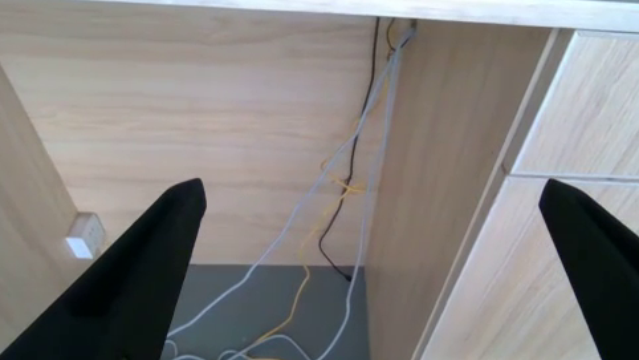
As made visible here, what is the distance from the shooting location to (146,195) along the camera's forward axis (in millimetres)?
1128

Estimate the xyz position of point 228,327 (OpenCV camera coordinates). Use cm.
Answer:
(-23.7, 39.1, 116.4)

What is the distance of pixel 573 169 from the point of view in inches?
13.86

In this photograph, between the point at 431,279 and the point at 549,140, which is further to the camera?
the point at 431,279

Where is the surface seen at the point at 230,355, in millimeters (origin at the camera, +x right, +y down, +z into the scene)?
(-224, 445, 1110)

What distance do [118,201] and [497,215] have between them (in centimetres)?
100.1

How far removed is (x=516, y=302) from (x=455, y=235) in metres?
0.113

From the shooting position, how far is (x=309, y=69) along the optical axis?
34.75 inches

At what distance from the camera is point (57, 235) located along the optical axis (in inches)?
42.04

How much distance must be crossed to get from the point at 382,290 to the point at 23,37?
0.854 meters

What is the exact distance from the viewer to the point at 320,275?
1261 mm

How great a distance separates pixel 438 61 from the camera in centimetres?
60.3

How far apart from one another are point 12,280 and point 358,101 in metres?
0.792

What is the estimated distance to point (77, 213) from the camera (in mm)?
1149

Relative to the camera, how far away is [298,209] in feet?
3.750

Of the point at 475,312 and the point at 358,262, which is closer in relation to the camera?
the point at 475,312

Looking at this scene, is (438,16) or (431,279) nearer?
(438,16)

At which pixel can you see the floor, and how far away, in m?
(316,326), 1.161 m
